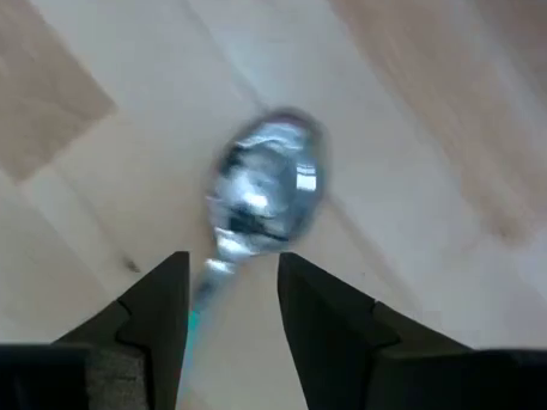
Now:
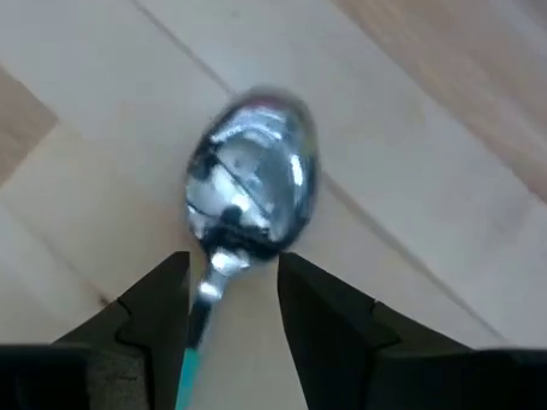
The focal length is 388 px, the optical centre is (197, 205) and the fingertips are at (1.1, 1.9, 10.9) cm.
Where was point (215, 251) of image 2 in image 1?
[227, 237]
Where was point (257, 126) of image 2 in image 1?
[279, 138]
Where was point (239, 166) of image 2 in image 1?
[259, 170]
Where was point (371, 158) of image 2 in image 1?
[367, 177]
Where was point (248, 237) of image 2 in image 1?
[259, 230]
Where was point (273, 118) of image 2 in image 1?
[294, 134]
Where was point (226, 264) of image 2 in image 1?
[235, 249]
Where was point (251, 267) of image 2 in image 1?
[257, 255]
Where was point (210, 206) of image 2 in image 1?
[228, 199]
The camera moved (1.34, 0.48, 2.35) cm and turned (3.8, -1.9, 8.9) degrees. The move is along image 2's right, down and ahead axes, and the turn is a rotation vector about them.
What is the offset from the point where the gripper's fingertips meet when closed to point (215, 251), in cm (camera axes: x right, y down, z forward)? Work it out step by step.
Match in image 1: (227, 237)
Lens distortion: small
Corrected for the turn = (227, 237) rotated by (-3.8, 1.9, -8.9) degrees = (247, 257)
Parallax in x = 247 - 215 = 32 px
Pixels from centre = 247 - 197 = 50 px
Depth = (focal length · move right - pixels from centre · move ahead) / parallax = (388 · 1.34 - 50 · 2.35) / 32 = (519.92 - 117.5) / 32 = 402.42 / 32 = 12.6 cm
Right of the camera = (x - centre x) · depth / focal length = (215 - 197) · 12.6 / 388 = 0.6 cm
Down from the camera = (y - centre y) · depth / focal length = (251 - 205) · 12.6 / 388 = 1.5 cm
From the fingertips = (right, down, depth) - fingertips = (0.6, 1.5, 12.6) - (1.1, 1.9, 10.9) = (-0.5, -0.4, 1.7) cm
Between the fingers? no
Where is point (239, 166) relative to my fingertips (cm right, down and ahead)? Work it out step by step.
Match in image 1: (259, 170)
Lens distortion: small
Corrected for the turn = (259, 170) rotated by (-3.8, 1.9, -8.9) degrees = (268, 185)
Parallax in x = 268 - 239 = 29 px
Pixels from centre = 268 - 197 = 71 px
Depth = (focal length · move right - pixels from centre · move ahead) / parallax = (388 · 1.34 - 71 · 2.35) / 29 = (519.92 - 166.85) / 29 = 353.07 / 29 = 12.2 cm
Right of the camera = (x - centre x) · depth / focal length = (239 - 197) · 12.2 / 388 = 1.3 cm
Down from the camera = (y - centre y) · depth / focal length = (166 - 205) · 12.2 / 388 = -1.2 cm
From the fingertips = (right, down, depth) - fingertips = (1.3, -1.2, 12.2) - (1.1, 1.9, 10.9) = (0.2, -3.1, 1.3) cm
Between the fingers? no
